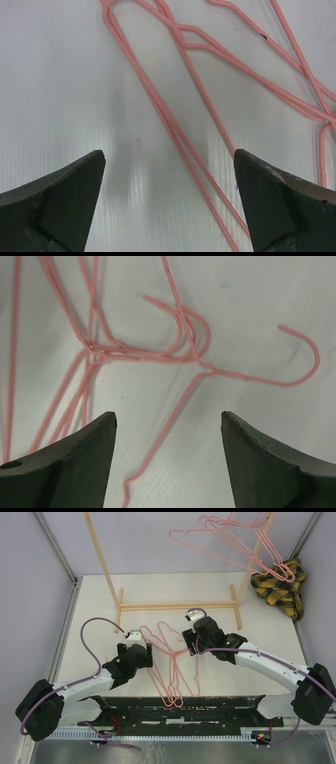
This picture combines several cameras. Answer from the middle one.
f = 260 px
### Of the spot at [110, 428] and the hook located at [318, 356], which has the smaller depth?
Options: the spot at [110, 428] | the hook located at [318, 356]
the spot at [110, 428]

### How far is the hook located at [318, 356] from the spot at [107, 400]?
Options: 18.8 inches | 9.1 inches
9.1 inches

### Which has the larger distance to the camera, the spot at [107, 400] or the spot at [14, 473]?
Options: the spot at [107, 400] | the spot at [14, 473]
the spot at [107, 400]

### Is it more than 6 inches from the camera to the spot at [134, 354]?
Options: Yes | No
Yes

### I'd like the distance from the camera to the spot at [274, 374].
Options: 4.0 inches | 2.5 inches | 6.6 inches | 10.8 inches
10.8 inches

